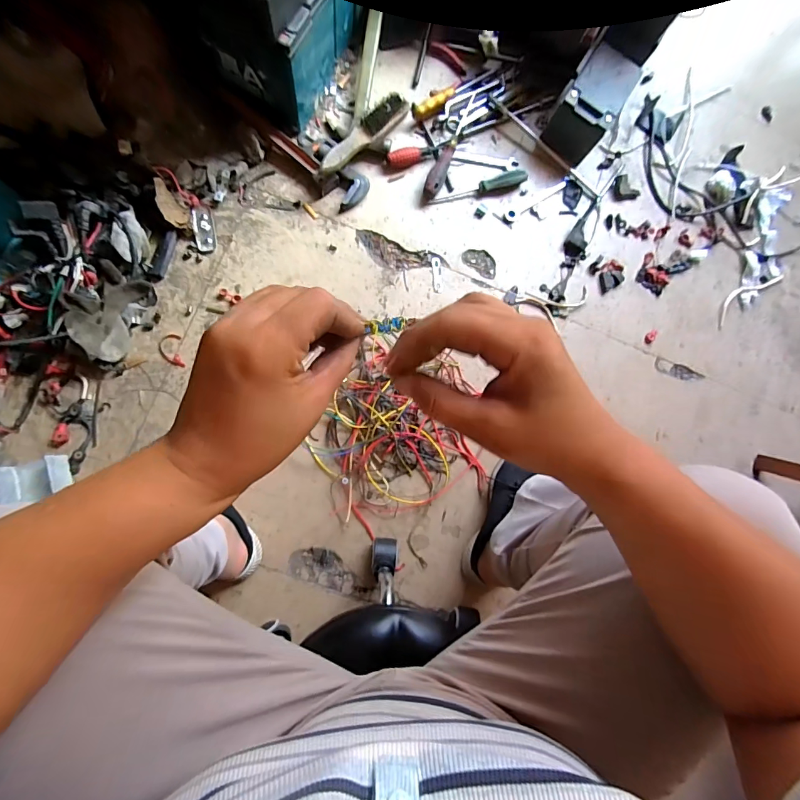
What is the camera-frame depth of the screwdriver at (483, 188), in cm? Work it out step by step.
Edges: (427, 204), (519, 168)
True size across the view ≈ 18.6 cm
Size in the image = √((519 − 427)² + (204 − 168)²) = 99 px
Focal length ≈ 400 px
Distance from the camera = focal length × true size ÷ size in the image = 400 × 18.6 ÷ 99 = 75.2 cm
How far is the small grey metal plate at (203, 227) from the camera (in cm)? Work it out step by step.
Edges: (200, 206), (207, 254)
True size across the view ≈ 8.3 cm
Size in the image = √((207 − 200)² + (254 − 206)²) = 49 px
Distance from the camera = focal length × true size ÷ size in the image = 400 × 8.3 ÷ 49 = 67.8 cm
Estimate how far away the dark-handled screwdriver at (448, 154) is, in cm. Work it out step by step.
Edges: (474, 97), (423, 204)
True size across the view ≈ 22.2 cm
Size in the image = √((474 − 423)² + (204 − 97)²) = 119 px
Distance from the camera = focal length × true size ÷ size in the image = 400 × 22.2 ÷ 119 = 74.6 cm
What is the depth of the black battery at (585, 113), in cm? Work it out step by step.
Edges: (624, 57), (553, 153)
True size across the view ≈ 22.6 cm
Size in the image = √((624 − 553)² + (153 − 57)²) = 119 px
Distance from the camera = focal length × true size ÷ size in the image = 400 × 22.6 ÷ 119 = 76.0 cm
